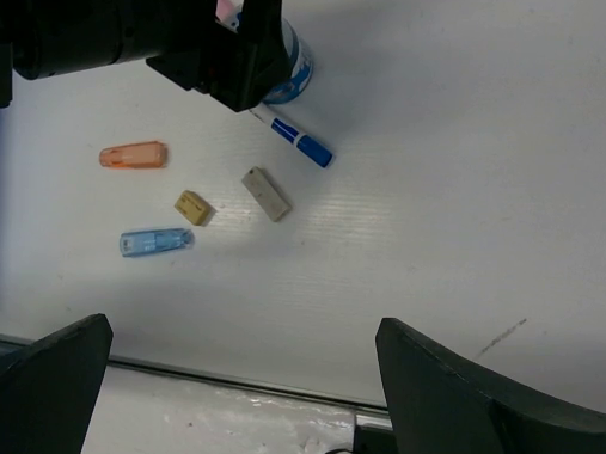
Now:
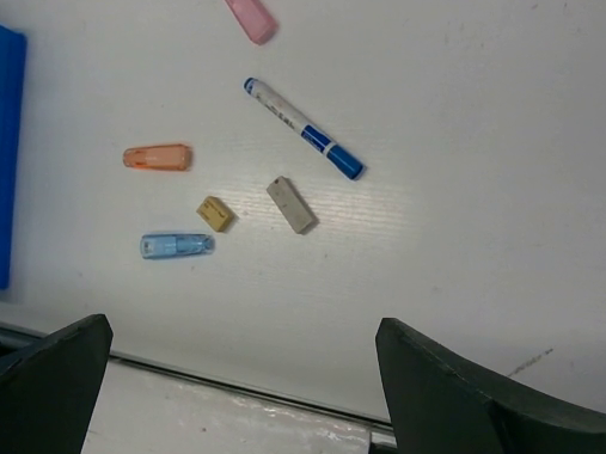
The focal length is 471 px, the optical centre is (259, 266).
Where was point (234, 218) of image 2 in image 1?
[211, 210]
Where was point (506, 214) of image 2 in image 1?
[474, 190]
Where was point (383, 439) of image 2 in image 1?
[367, 420]
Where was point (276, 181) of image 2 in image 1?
[251, 171]
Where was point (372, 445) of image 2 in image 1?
[357, 427]
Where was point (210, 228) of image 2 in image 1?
[188, 222]
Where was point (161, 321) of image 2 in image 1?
[144, 319]
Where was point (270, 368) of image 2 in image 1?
[253, 358]
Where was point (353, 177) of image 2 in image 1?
[324, 165]
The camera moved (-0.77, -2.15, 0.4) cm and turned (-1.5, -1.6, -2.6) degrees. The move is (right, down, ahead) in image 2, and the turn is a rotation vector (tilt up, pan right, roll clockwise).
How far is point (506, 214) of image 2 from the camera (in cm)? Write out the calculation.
Same point in image 1: (474, 190)
Lens distortion: small
With the camera's turn undone = (474, 190) rotated by (1.5, 1.6, 2.6) degrees = (495, 187)
Disparity in y = 187 − 214 = -27 px
Pixels from centre = 187 − 266 = -79 px
Depth = (focal length × move down − pixels from centre × move ahead) ÷ disparity = (471 × (-2.15) − (-79) × 0.4) ÷ (-27) = (-1012.65 − (-31.6)) ÷ (-27) = -981.05 ÷ (-27) = 36.3 cm
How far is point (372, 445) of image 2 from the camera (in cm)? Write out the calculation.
Same point in image 1: (357, 427)
Lens distortion: small
With the camera's turn undone = (357, 427) rotated by (1.5, 1.6, 2.6) degrees = (363, 419)
Disparity in y = 419 − 445 = -26 px
Pixels from centre = 419 − 266 = 153 px
Depth = (focal length × move down − pixels from centre × move ahead) ÷ disparity = (471 × (-2.15) − 153 × 0.4) ÷ (-26) = (-1012.65 − 61.2) ÷ (-26) = -1073.85 ÷ (-26) = 41.3 cm
